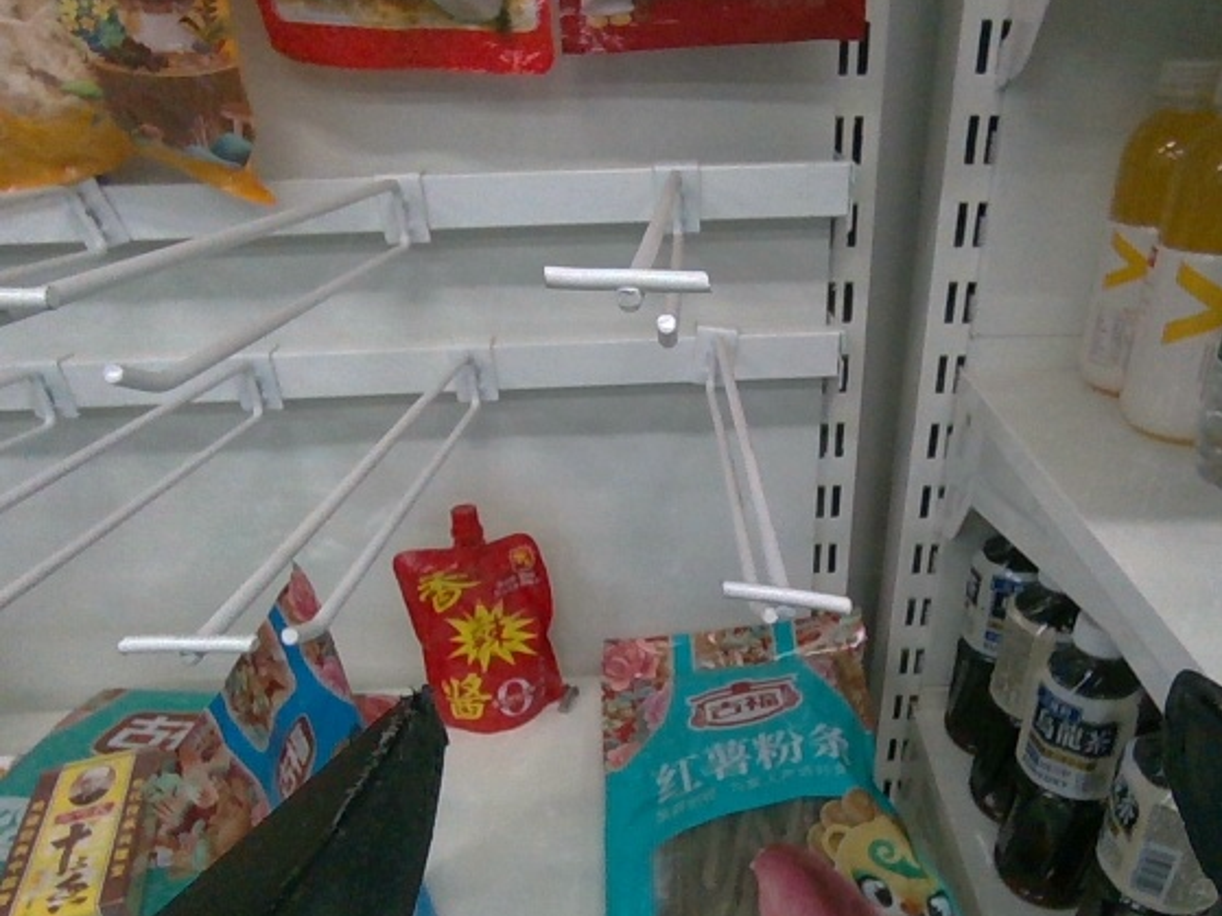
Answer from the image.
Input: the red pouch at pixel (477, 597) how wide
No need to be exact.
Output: 0.09 m
